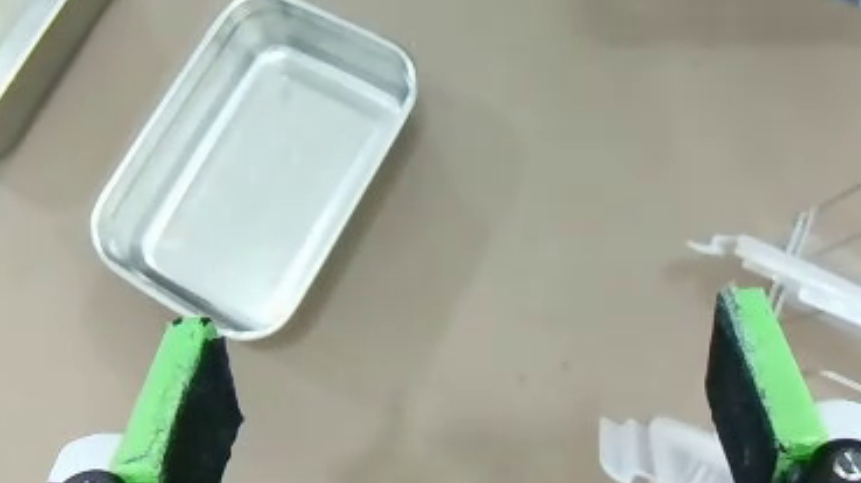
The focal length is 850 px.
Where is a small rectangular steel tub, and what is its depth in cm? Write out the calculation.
Location: (229, 201)
Endpoints: (160, 105), (348, 214)
Span in the image = √((348 − 160)² + (214 − 105)²) = 217 px
True span ≈ 12.6 cm
Distance = focal length × true span / span in the image = 850 × 12.6 / 217 = 49.4 cm
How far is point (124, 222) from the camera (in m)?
0.47
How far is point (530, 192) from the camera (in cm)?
49.6
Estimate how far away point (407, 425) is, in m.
0.45
